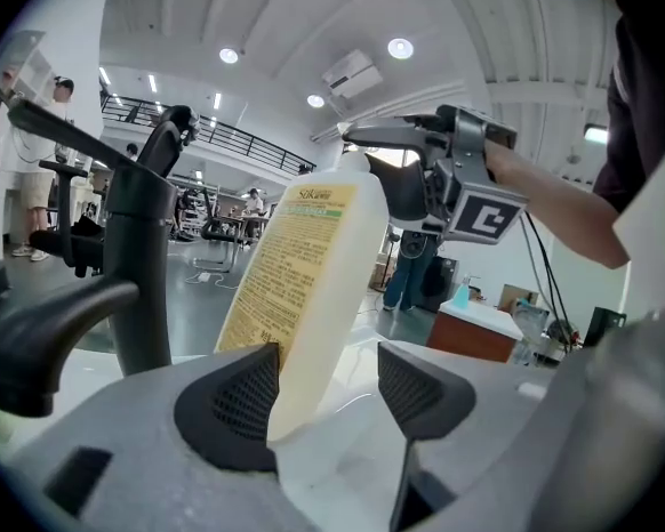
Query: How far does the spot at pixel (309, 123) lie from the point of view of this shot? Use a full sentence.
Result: In camera coordinates, the spot at pixel (309, 123) has a depth of 5.50 metres.
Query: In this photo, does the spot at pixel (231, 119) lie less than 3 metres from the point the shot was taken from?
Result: No
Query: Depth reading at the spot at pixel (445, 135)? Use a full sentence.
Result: The distance between the lens and the spot at pixel (445, 135) is 0.12 metres.
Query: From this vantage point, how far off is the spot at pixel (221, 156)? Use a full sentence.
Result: Relative to the camera, the spot at pixel (221, 156) sits at a depth of 4.13 metres.
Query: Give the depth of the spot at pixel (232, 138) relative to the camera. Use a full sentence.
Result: Seen from the camera, the spot at pixel (232, 138) lies at a depth of 4.30 metres.
